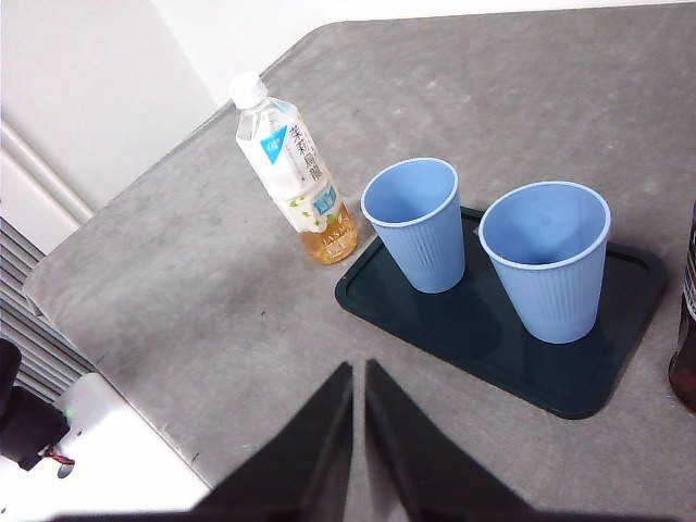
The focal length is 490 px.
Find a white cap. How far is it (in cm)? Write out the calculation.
Location: (247, 91)
Edge pixels: (233, 98), (262, 81)
Size in pixels = √((262 − 233)² + (98 − 81)²) = 34 px
Physical size ≈ 2.9 cm
Distance = focal length × physical size / size in pixels = 490 × 2.9 / 34 = 41.8 cm
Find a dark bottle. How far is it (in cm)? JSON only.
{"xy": [680, 367], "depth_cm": 30.8}
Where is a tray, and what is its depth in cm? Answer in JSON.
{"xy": [468, 325], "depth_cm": 42.0}
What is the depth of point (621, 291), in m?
0.39
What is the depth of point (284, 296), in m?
0.53
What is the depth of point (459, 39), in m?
0.76
